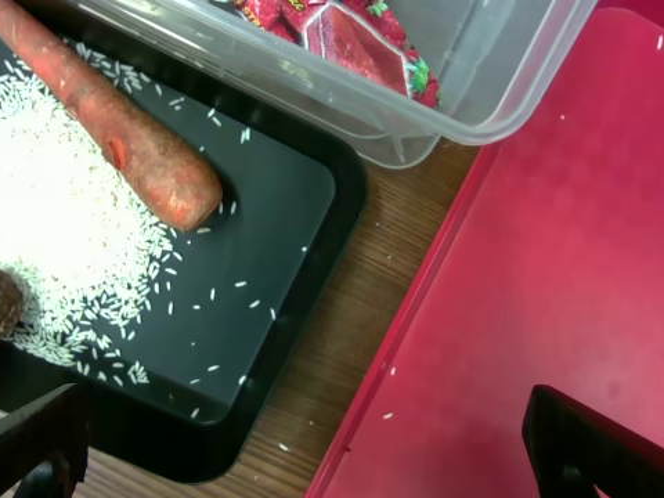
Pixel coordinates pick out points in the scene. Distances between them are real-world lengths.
1. Measure how far the spot at pixel x=436, y=475 and the spot at pixel x=163, y=397 are from each other.
About 17.0 cm.
2. Now find how far the spot at pixel x=365, y=390 is from the spot at pixel x=646, y=82.
About 23.5 cm.
3. distance from camera to the spot at pixel x=352, y=329?
About 26.0 cm.
4. 10 cm — is the spot at pixel x=516, y=263 closer than that to the camera?
No.
5. Work out how far the spot at pixel x=192, y=253 is from the spot at pixel x=516, y=263.
About 18.3 cm.
